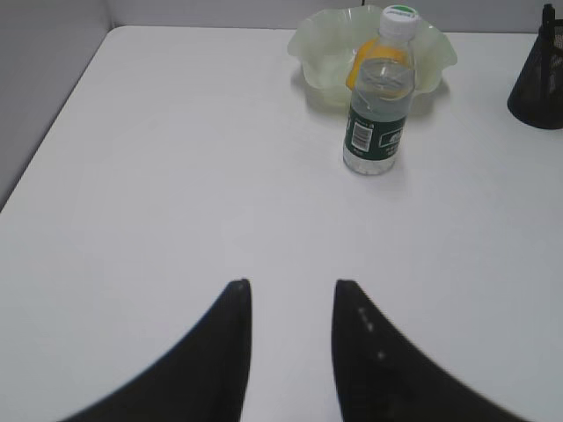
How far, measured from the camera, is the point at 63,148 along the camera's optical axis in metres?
0.50

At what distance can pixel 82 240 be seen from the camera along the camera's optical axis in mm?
418

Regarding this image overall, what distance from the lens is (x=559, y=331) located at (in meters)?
0.36

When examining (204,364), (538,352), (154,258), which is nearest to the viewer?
(204,364)

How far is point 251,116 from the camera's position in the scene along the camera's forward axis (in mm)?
544

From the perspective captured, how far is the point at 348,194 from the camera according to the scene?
459 millimetres

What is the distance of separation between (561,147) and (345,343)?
20.57 inches

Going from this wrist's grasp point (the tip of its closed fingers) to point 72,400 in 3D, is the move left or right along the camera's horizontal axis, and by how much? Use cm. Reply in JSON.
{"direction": "left", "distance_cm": 15.7}

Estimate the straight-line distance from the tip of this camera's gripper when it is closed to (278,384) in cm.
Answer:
23.7

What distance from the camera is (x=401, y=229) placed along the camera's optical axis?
0.43 metres

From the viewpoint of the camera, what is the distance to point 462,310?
371 millimetres

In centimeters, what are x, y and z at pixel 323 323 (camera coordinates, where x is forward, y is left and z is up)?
(36.3, -3.5, -10.7)

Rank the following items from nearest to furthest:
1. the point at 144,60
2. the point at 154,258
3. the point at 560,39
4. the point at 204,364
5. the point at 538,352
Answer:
the point at 204,364 → the point at 538,352 → the point at 154,258 → the point at 560,39 → the point at 144,60

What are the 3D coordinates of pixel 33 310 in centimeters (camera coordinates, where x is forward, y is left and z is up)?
(36.9, 20.9, -9.7)

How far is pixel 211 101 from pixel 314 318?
0.32 metres

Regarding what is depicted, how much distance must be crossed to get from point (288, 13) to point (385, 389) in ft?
2.21

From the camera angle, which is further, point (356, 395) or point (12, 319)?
point (12, 319)

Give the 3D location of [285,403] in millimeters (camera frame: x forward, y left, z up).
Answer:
(322, -3, -154)

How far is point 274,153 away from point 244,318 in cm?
40.7

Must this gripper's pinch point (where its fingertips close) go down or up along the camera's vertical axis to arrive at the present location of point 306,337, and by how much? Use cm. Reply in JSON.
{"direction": "down", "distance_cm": 8.0}

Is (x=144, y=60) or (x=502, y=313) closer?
(x=502, y=313)

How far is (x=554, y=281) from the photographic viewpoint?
390 mm

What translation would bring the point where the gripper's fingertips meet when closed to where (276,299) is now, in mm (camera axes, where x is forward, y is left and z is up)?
(257, 7, -55)

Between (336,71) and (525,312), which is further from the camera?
(336,71)

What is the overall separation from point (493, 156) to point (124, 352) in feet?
1.41

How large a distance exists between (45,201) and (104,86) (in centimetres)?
20.4

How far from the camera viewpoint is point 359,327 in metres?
0.09
